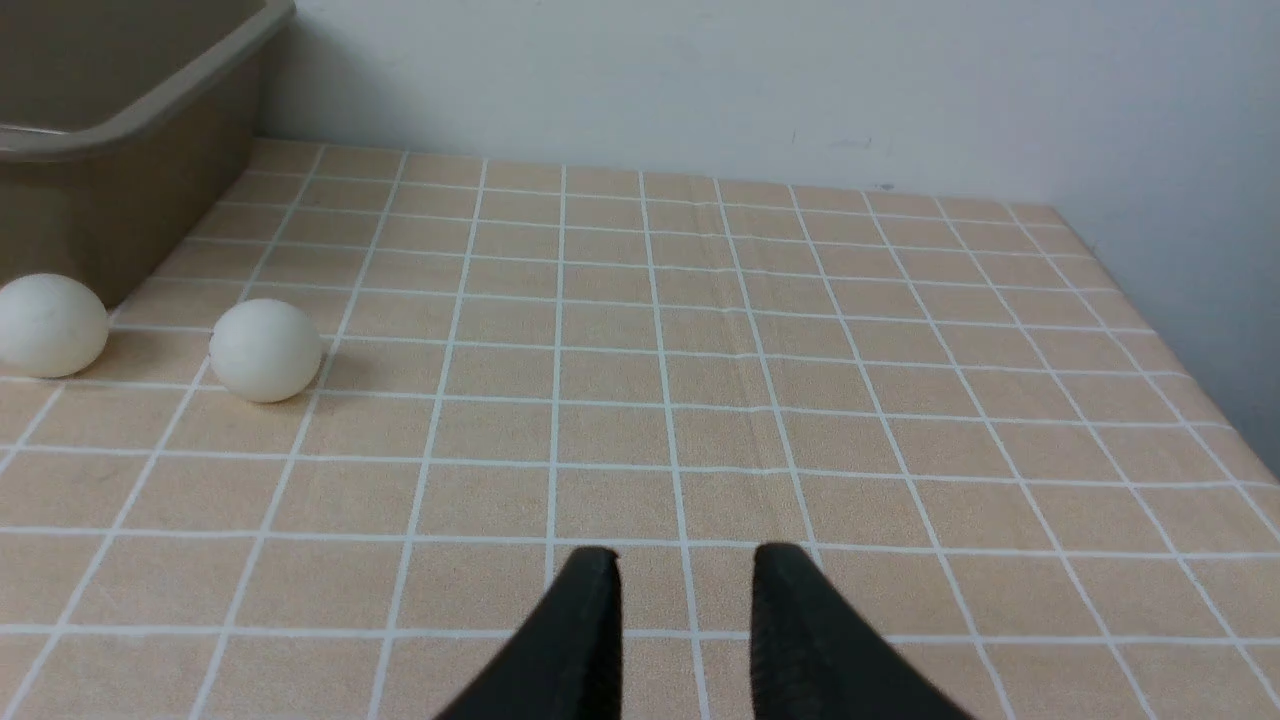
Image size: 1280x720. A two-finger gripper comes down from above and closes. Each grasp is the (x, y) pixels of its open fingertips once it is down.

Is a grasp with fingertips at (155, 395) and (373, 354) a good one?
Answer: Yes

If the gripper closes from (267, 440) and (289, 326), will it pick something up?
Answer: Yes

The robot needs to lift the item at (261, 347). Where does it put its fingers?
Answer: [[183, 351], [357, 409]]

